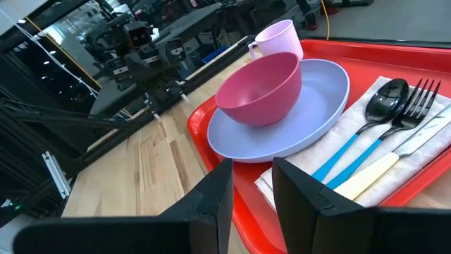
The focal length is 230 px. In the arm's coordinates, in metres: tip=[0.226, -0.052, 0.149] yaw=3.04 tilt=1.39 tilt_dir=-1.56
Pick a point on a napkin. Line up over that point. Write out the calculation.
Napkin: at (307, 161)
Going straight down, the gripper lands: below the image
Error right in the image ≈ 0.019 m
Error up in the image ≈ 0.146 m
Image right, in the arm's axes = (cos(yaw), sin(yaw)) = (cos(3.04), sin(3.04)) = (-0.995, 0.101)
Image up, in the arm's axes = (-sin(yaw), cos(yaw)) = (-0.101, -0.995)
Move = error right · image right + error up · image up = 0.019 · (-0.995, 0.101) + 0.146 · (-0.101, -0.995) = (-0.034, -0.143) m
Goal = tip + move = (0.226, -0.052) + (-0.034, -0.143) = (0.192, -0.195) m
Length of the move = √((-0.034)² + (-0.143)²) = 0.147 m
Already lined up (within 0.02 m)? 0.147 ≥ 0.02, so no
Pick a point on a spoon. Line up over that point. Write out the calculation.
Spoon: at (384, 99)
Going straight down, the gripper lands: below the image
Error right in the image ≈ 0.137 m
Error up in the image ≈ 0.178 m
Image right, in the arm's axes = (cos(yaw), sin(yaw)) = (cos(3.04), sin(3.04)) = (-0.995, 0.101)
Image up, in the arm's axes = (-sin(yaw), cos(yaw)) = (-0.101, -0.995)
Move = error right · image right + error up · image up = 0.137 · (-0.995, 0.101) + 0.178 · (-0.101, -0.995) = (-0.154, -0.163) m
Goal = tip + move = (0.226, -0.052) + (-0.154, -0.163) = (0.072, -0.215) m
Length of the move = √((-0.154)² + (-0.163)²) = 0.224 m
Already lined up (within 0.02 m)? 0.224 ≥ 0.02, so no
